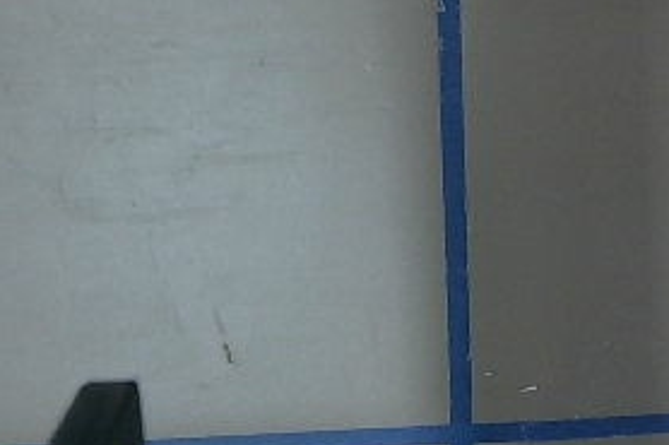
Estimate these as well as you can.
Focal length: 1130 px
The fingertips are 31.8 centimetres off the table.
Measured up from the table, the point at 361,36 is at 0.0 centimetres.
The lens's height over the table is 46.3 centimetres.
